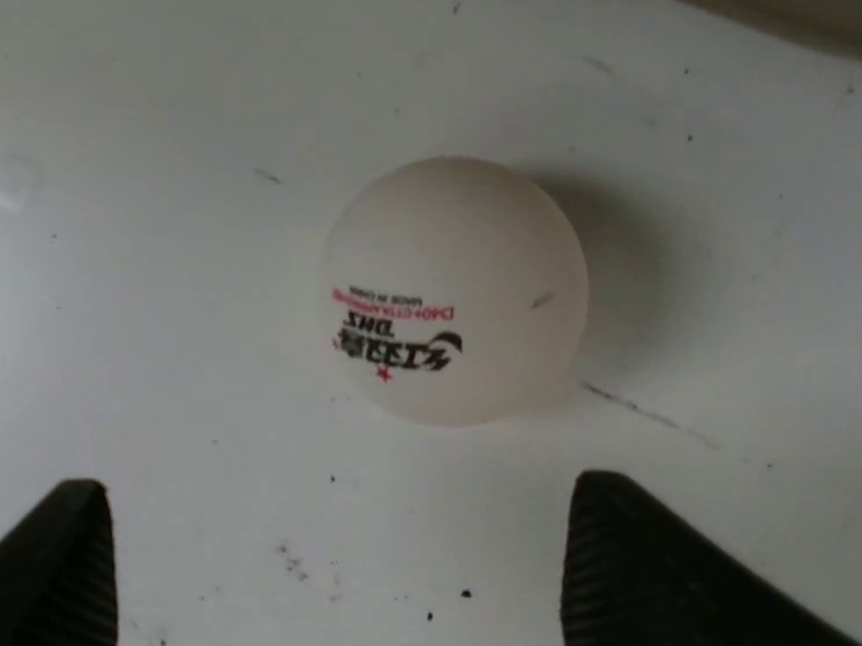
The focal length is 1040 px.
- How much jaw opening does the white ball require? I need it in cm. Round it.
- Approximately 4cm
- Depth to the white ball, please. I need it in cm. Round it.
- Approximately 14cm
